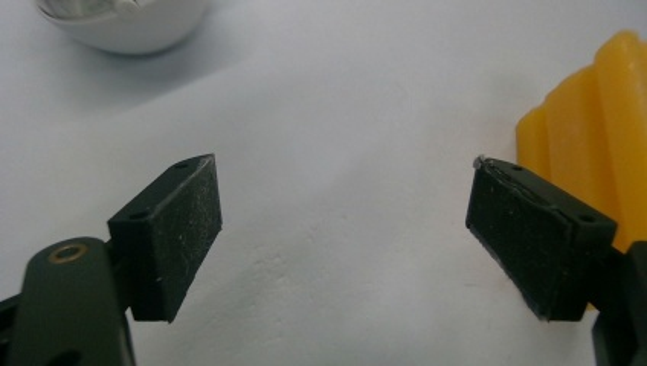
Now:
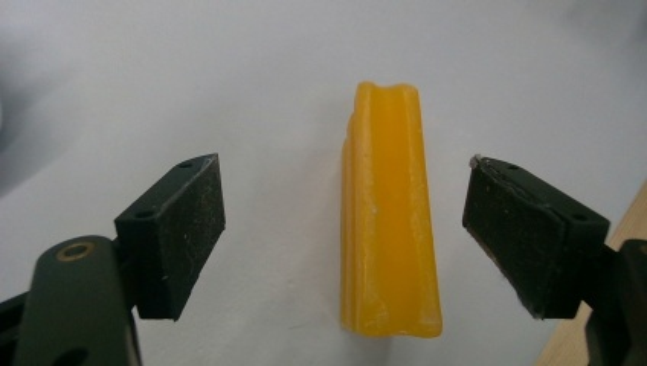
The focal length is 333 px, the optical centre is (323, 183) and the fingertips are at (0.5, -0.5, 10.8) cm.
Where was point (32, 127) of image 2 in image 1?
[214, 32]
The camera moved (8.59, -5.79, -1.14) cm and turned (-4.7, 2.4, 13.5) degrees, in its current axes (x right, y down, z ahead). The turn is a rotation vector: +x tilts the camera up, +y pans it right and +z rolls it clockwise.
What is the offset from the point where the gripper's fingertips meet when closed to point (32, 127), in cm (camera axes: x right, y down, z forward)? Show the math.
Match in image 1: (214, 32)
Lens distortion: small
Without the rotation = (214, 32) rotated by (4.7, -2.4, -13.5) degrees = (156, 29)
Disparity in x = 156 - 32 = 124 px
Pixels from centre = 156 - 323 = -167 px
Depth = (focal length · move right - pixels from centre · move ahead) / disparity = (333 · 8.59 - (-167) · (-1.14)) / 124 = (2860.47 - 190.38) / 124 = 2670.09 / 124 = 21.5 cm
Right of the camera ≈ -19.0 cm
Down from the camera ≈ -3.7 cm
Offset = (right, down, depth) - fingertips = (-19.0, -3.7, 21.5) - (0.5, -0.5, 10.8) = (-19.5, -3.2, 10.7) cm
Would closing now pinch that exact spot? no
